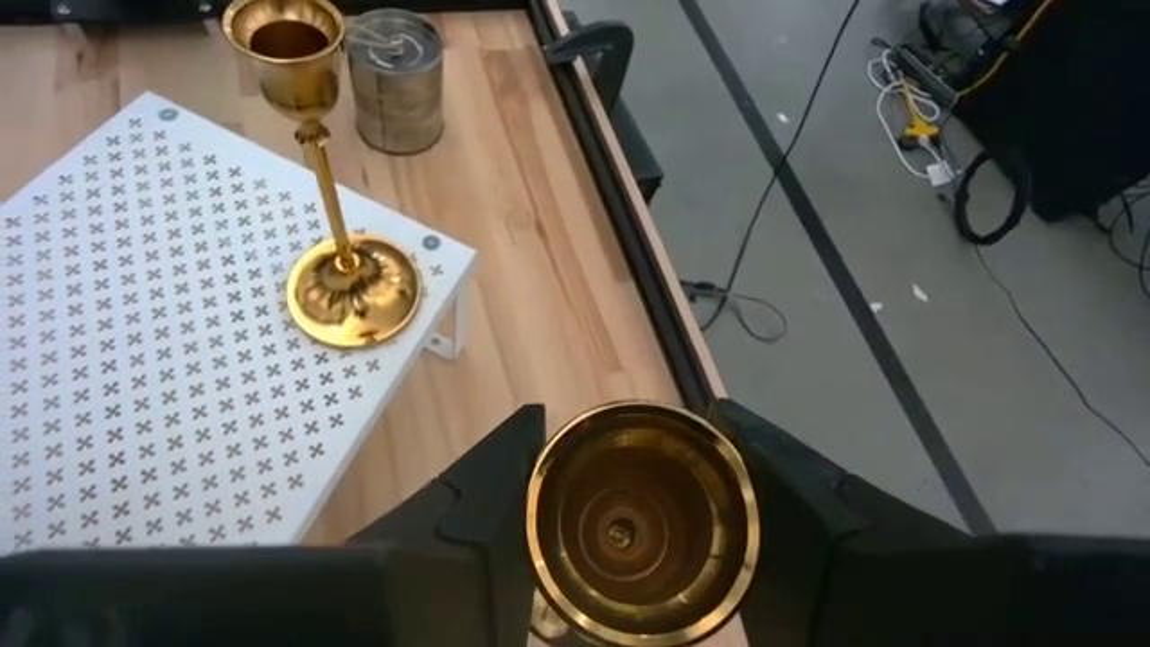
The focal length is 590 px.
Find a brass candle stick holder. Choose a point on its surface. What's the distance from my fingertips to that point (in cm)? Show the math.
Where the fingertips would meet: pixel (626, 425), depth ~ 10.9 cm
Brass candle stick holder: pixel (638, 522), depth ~ 8.8 cm
Forward = object depth - fingertip depth = 8.8 - 10.9 = -2.1 cm
Right of the fingertips ~ 0.0 cm
Down from the fingertips ~ 1.1 cm
Total distance = sqrt(forward**2 + right**2 + down**2) = sqrt((-2.1)**2 + 0.0**2 + 1.1**2) = 2.4 cm
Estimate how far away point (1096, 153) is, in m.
1.82
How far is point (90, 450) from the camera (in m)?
0.25
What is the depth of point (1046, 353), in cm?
170.6
